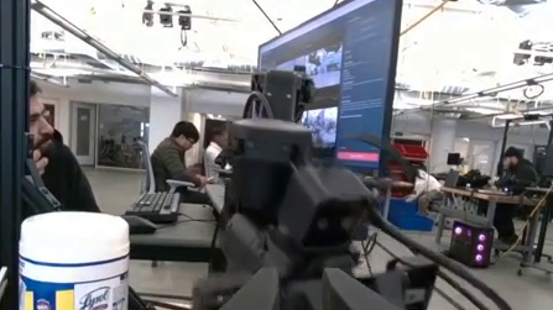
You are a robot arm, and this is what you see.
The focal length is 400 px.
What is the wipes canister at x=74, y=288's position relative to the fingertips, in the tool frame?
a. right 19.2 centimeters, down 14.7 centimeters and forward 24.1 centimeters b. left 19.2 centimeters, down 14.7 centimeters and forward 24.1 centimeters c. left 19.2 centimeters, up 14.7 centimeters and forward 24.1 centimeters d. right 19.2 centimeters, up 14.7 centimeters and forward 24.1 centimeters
b
